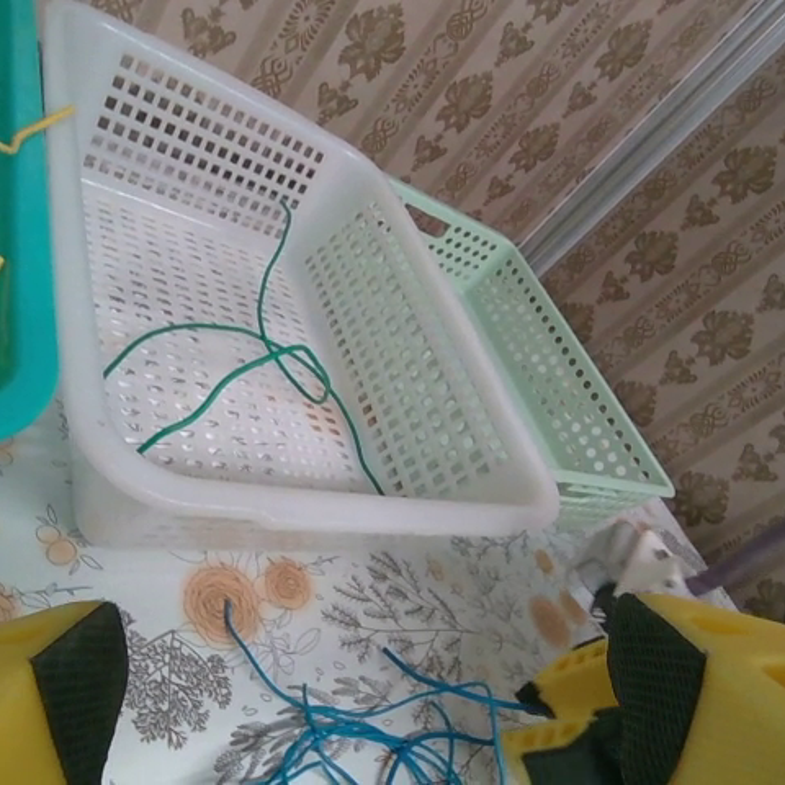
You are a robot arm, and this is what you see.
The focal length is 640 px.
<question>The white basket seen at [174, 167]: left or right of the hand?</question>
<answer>Left.</answer>
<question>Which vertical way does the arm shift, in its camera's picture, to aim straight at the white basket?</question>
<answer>Up.</answer>
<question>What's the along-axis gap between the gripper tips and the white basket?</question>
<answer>Roughly 41.4 centimetres.</answer>
